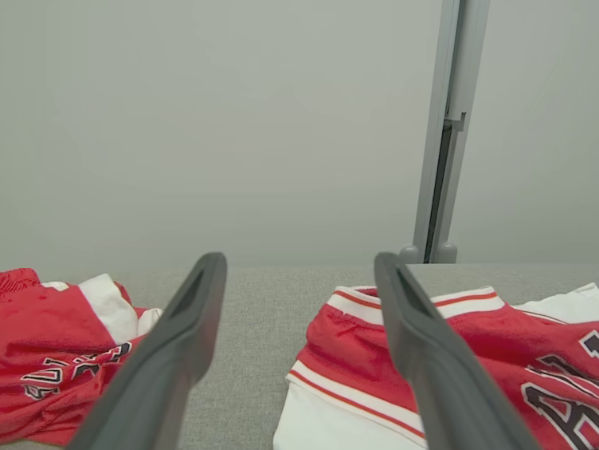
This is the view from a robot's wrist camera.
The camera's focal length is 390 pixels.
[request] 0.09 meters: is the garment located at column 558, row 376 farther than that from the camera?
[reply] yes
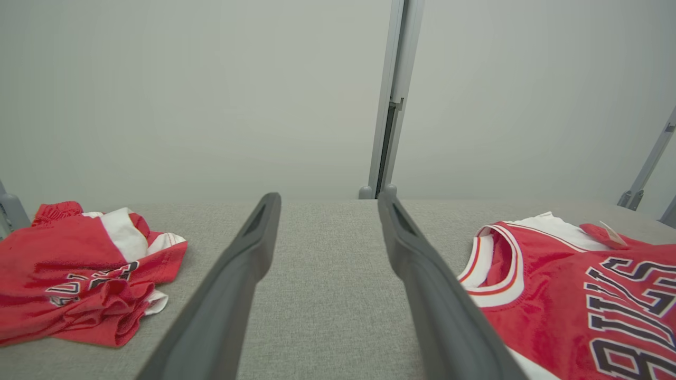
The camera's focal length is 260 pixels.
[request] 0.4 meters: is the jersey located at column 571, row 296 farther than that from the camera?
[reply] no
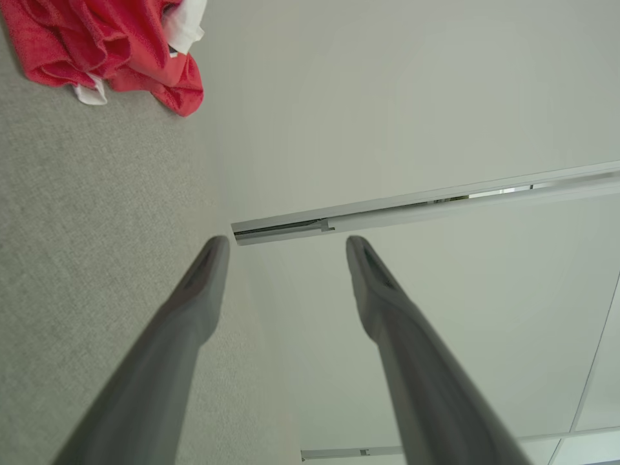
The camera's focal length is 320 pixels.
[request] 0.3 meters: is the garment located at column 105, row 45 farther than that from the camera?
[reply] no
